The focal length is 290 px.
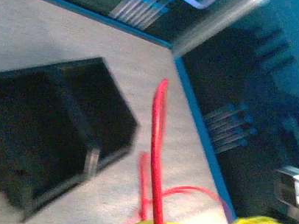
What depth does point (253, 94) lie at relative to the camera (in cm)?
80.5

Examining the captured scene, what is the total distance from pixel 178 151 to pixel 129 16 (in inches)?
14.67

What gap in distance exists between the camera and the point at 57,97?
0.419m

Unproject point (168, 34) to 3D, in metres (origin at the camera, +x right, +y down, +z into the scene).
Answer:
(0.058, -0.237, 0.897)

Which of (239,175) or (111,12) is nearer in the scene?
(111,12)

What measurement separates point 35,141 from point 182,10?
22.00 inches

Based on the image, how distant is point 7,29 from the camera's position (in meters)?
0.494

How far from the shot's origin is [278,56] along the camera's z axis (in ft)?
2.524

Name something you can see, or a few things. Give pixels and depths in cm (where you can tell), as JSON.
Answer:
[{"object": "bin", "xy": [45, 126], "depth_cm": 45.0}, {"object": "red wire", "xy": [158, 156]}]

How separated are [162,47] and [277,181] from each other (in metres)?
0.609

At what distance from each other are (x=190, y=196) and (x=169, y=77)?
0.347m

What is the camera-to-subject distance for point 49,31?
1.854 ft

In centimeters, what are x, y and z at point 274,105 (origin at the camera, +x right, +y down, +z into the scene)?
(33.6, -1.8, 76.7)

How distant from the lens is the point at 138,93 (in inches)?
27.34

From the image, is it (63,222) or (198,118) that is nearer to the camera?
(63,222)

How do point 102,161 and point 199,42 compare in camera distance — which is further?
point 199,42

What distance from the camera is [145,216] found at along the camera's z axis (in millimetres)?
539

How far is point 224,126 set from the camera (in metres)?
0.854
